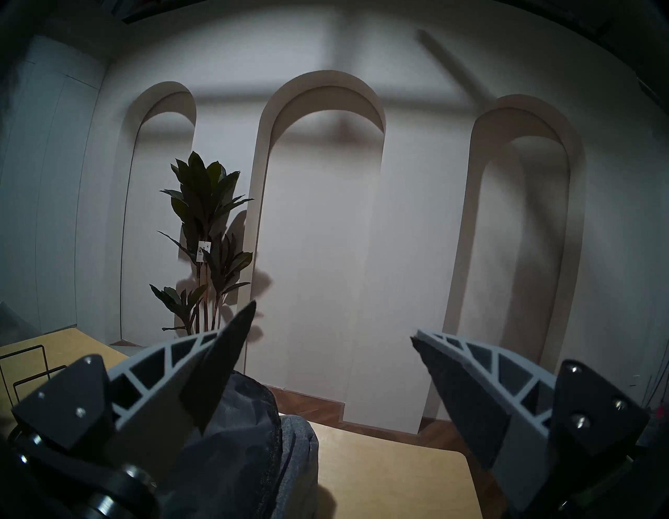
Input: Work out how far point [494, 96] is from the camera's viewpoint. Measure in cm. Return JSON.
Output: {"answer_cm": 132.1}
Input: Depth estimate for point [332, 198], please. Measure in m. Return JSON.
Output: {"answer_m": 1.702}
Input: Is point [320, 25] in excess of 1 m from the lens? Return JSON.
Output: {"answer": true}
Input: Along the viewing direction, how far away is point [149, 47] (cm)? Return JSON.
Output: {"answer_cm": 167.3}
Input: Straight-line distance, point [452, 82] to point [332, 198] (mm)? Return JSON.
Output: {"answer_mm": 1020}
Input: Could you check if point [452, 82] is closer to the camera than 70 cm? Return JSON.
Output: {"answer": false}
